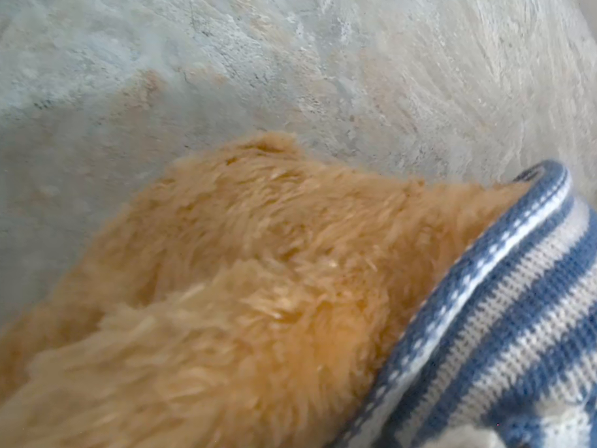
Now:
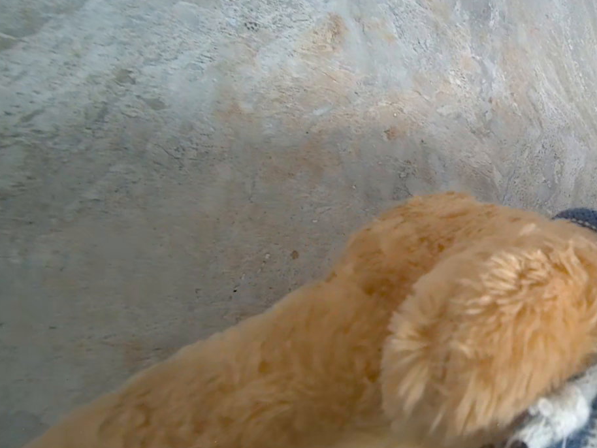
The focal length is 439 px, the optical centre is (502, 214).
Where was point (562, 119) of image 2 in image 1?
[440, 119]
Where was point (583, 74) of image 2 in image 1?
[461, 68]
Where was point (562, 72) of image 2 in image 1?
[435, 71]
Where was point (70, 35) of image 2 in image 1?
out of view
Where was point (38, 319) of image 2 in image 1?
out of view
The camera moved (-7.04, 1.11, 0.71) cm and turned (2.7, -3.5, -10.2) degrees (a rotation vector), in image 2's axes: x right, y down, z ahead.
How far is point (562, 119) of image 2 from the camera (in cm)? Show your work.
In image 1: (440, 119)
Lens distortion: small, but non-square pixels can throw off triangulation
Depth by eye: about 38.4 cm
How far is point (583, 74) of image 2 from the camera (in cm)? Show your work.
In image 1: (461, 68)
Lens distortion: small, but non-square pixels can throw off triangulation
Depth by eye: about 42.3 cm
